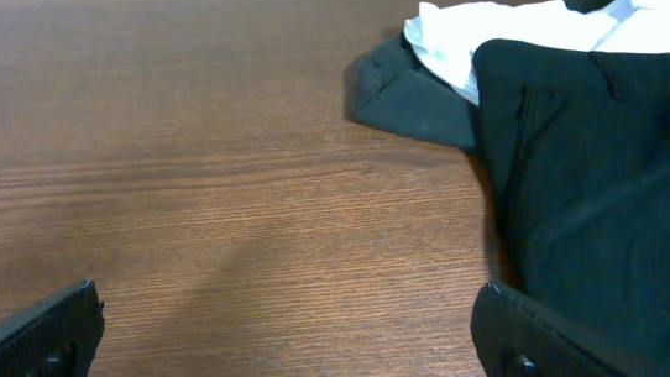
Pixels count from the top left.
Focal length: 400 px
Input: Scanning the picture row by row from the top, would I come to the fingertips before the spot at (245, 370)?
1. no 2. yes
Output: 2
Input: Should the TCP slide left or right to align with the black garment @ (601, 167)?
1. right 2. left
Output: 1
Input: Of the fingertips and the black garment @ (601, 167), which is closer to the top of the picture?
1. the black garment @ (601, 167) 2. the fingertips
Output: 1
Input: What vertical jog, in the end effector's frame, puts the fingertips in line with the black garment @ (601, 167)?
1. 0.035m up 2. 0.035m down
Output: 2
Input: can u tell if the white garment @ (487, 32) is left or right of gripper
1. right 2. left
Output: 1
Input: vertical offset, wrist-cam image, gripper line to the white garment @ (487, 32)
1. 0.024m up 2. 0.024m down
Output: 1
